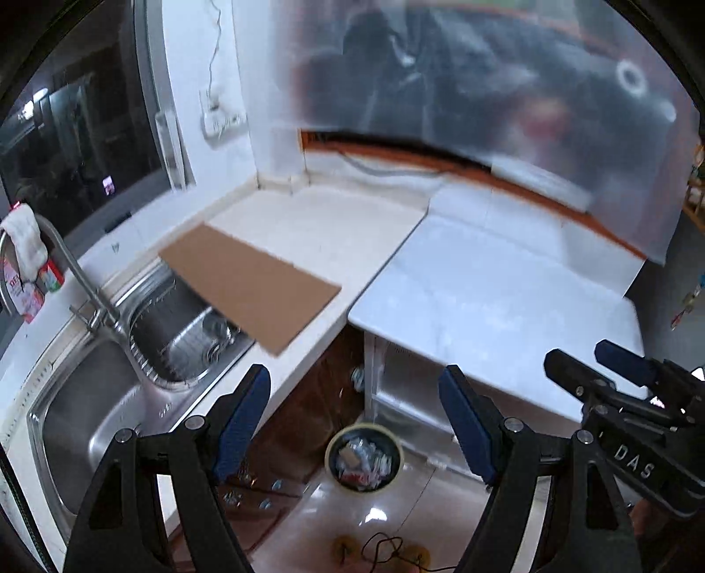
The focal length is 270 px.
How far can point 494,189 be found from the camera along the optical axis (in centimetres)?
52.0

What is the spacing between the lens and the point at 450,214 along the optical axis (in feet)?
2.06

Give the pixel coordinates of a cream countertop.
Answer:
(309, 221)

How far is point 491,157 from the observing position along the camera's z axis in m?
0.44

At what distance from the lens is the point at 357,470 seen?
766mm

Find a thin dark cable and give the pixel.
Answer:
(384, 547)

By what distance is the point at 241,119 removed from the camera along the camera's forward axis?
62.4 centimetres

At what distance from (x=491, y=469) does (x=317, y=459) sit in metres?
0.83

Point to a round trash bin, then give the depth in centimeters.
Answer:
[365, 456], 79.4 centimeters

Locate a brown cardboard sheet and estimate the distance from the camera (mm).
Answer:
(251, 282), 490 mm

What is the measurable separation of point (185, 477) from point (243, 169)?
0.89m

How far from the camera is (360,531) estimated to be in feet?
2.34

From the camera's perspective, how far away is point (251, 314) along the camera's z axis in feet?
1.43

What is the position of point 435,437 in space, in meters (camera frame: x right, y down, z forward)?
(0.232, 0.384, 0.659)

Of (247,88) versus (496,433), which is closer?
(496,433)

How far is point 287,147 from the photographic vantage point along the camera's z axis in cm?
68.5

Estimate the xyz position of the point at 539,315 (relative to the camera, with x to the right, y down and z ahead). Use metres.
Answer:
(0.346, 0.031, 0.417)

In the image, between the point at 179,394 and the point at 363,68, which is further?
the point at 363,68

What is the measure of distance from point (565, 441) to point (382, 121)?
0.62 metres

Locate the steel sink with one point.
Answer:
[88,410]

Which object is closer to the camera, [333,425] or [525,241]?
[525,241]

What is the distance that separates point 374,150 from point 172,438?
70.7 centimetres
